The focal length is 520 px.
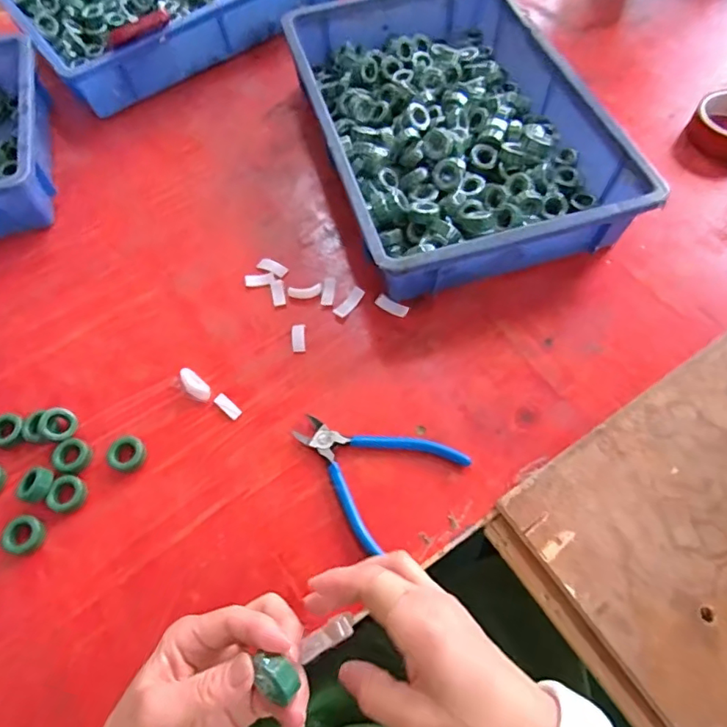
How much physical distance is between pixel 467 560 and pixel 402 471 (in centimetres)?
18.1

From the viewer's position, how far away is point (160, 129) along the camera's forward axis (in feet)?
2.229

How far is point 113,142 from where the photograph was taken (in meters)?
0.669

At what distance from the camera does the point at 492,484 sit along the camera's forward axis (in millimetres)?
446

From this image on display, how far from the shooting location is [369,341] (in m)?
0.511

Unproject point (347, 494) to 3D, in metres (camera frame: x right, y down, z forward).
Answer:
(-0.013, 0.111, 0.439)

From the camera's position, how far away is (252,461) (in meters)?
0.460

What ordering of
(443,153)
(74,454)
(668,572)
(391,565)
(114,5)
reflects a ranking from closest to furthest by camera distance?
(391,565), (668,572), (74,454), (443,153), (114,5)

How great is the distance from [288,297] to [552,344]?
0.270m

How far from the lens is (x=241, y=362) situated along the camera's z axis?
50.7cm

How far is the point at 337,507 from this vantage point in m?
0.436

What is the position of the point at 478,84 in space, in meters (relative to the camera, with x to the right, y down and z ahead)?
(0.135, -0.327, 0.608)

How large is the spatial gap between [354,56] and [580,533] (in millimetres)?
615

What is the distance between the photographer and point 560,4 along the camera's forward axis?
0.787m

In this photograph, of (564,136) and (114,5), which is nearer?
(564,136)

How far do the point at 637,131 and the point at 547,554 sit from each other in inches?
20.53

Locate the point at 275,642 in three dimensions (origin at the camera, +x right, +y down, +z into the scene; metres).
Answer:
(-0.048, 0.153, 0.285)

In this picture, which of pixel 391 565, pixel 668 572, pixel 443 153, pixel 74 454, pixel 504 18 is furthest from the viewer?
pixel 504 18

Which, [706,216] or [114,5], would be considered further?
[114,5]

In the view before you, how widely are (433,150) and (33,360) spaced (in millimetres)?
466

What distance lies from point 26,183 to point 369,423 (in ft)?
1.461

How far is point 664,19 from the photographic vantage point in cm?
72.9

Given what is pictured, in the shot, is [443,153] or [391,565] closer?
[391,565]
